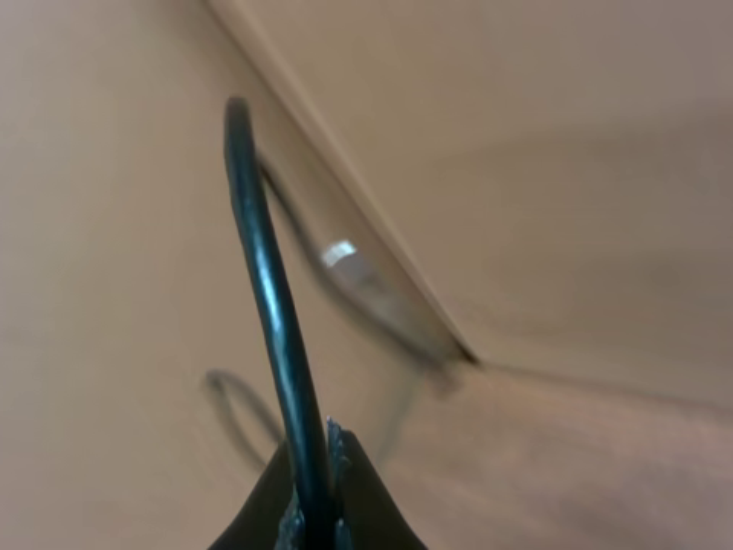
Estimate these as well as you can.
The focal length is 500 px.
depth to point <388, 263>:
44.3 centimetres
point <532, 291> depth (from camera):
36.5 centimetres
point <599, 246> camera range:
29.8 centimetres
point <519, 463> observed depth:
41.4 centimetres
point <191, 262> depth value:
33.8 centimetres
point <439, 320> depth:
48.7 centimetres
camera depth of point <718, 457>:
34.7 centimetres
